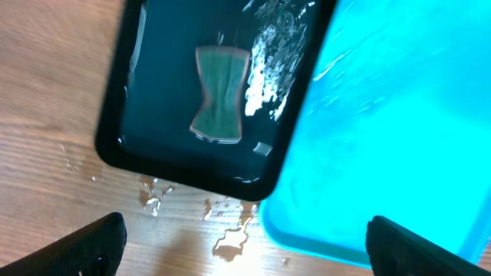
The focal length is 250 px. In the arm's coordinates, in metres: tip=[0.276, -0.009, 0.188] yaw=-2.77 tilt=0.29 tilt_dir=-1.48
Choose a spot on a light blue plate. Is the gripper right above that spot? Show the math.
Light blue plate: pixel (389, 154)
Where the gripper would land: (233, 142)
Offset right in the picture ≈ 0.192 m
Offset up in the picture ≈ -0.021 m
Picture right, in the arm's axes = (cos(yaw), sin(yaw)) = (cos(-2.77), sin(-2.77)) = (-0.932, -0.363)
Picture up, in the arm's axes = (-sin(yaw), cos(yaw)) = (0.363, -0.932)
Move = offset right × picture right + offset up × picture up = 0.192 × (-0.932, -0.363) + (-0.021) × (0.363, -0.932) = (-0.187, -0.050) m
Target = tip + move = (0.276, -0.009) + (-0.187, -0.050) = (0.089, -0.059) m
Length of the move = √((-0.187)² + (-0.050)²) = 0.194 m
Lined up (within 0.02 m)? 0.194 ≥ 0.02, so no
